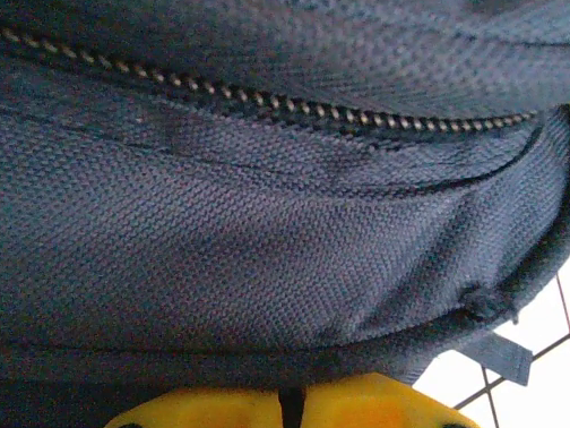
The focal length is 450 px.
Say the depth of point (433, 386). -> 0.251 meters.
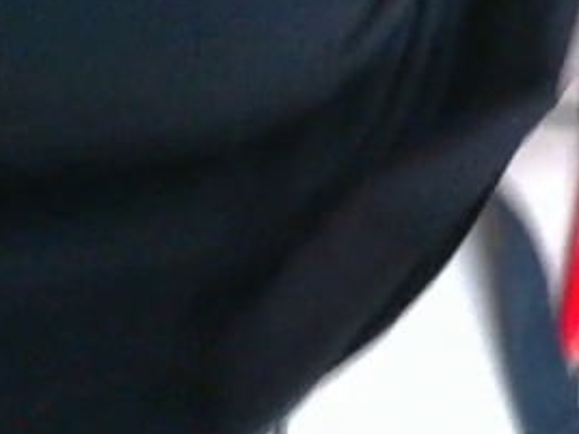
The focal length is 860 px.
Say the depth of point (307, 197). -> 0.209 meters.
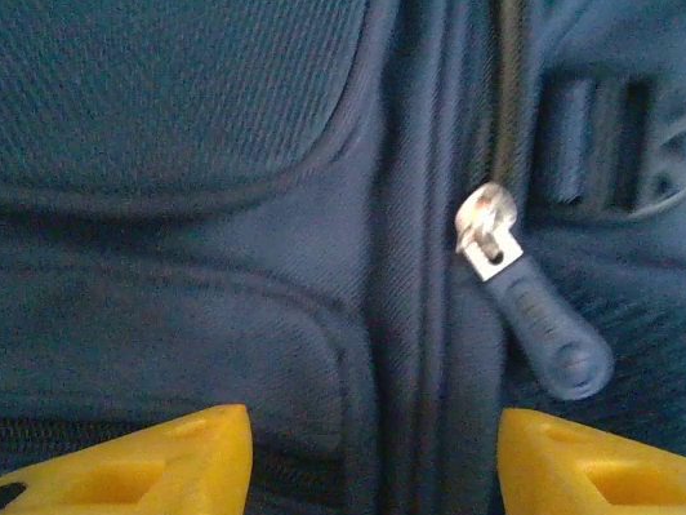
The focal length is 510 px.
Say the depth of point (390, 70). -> 0.101 meters.
